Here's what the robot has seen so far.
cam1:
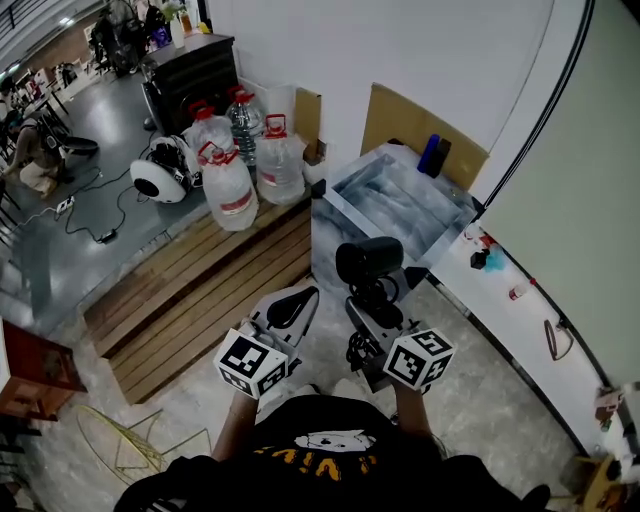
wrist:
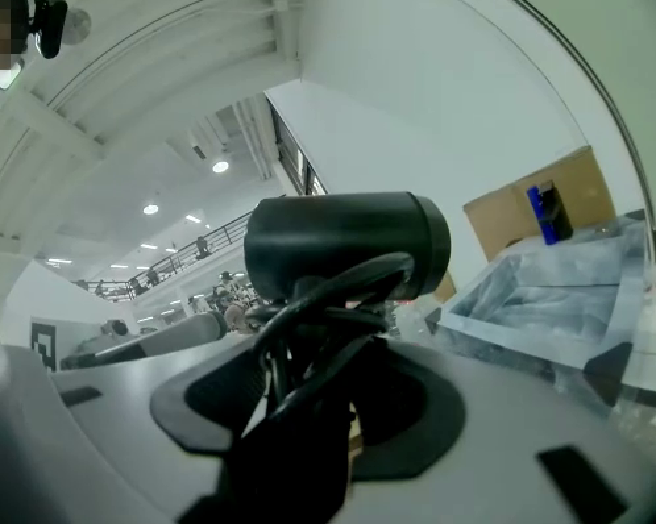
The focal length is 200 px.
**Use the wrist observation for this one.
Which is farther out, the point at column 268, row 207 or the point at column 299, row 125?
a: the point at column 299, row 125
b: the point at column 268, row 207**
a

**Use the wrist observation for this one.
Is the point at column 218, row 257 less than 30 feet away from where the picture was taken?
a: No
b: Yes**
b

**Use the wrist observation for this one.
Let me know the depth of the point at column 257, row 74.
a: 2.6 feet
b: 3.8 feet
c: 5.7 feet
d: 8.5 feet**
b

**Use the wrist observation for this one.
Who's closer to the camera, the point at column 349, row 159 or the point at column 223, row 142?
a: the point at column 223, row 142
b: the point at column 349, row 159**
b

